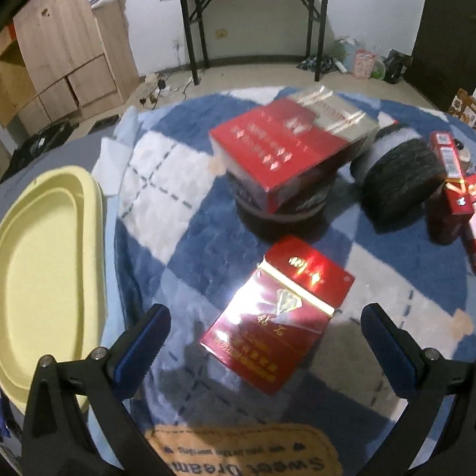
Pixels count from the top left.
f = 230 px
Query: When you look at this photo, can you tell me which of the two, the blue-and-white checked blanket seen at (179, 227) or the red cigarette pack, is positioned farther away from the camera that took it?
Result: the blue-and-white checked blanket
Query: Depth to the round tin, please. In metres, please.
Result: 0.112m
Query: What does the red cigarette pack measure across in metres?
Result: 0.050m
Query: Depth of the large red carton from the viewer in metres?
Result: 0.101m
Query: Please determine how far apart the blue-and-white checked blanket and the large red carton seen at (286, 146) are. In metres, please.
Result: 0.102m
